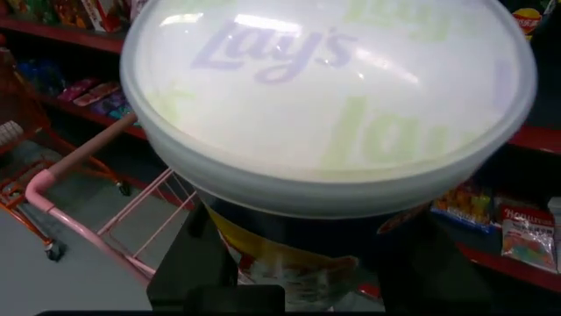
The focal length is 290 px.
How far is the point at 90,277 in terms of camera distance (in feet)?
4.559

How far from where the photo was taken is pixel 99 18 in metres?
0.988

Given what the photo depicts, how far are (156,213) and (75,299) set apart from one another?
51.5cm

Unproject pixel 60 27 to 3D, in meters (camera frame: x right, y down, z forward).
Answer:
(-0.836, -0.510, 1.069)

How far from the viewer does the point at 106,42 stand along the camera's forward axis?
966mm

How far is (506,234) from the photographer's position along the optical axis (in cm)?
79.9

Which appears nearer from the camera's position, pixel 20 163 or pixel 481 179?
pixel 481 179

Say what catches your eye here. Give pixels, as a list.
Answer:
- pink wire cart (40, 186)
- dark-blue cylindrical chip can (289, 254)

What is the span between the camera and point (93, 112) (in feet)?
4.385

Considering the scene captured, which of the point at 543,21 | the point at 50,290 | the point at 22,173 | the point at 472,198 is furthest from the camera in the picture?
the point at 22,173

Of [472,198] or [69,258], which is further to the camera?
[69,258]

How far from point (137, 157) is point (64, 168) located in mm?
1162

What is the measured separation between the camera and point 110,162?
167.4 centimetres

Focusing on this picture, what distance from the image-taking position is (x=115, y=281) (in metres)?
1.360

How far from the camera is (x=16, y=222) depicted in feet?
5.360

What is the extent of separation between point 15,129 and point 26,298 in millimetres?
832

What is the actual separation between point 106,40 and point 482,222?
132.3cm

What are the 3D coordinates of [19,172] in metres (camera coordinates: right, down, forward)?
(-1.685, 0.066, 1.823)
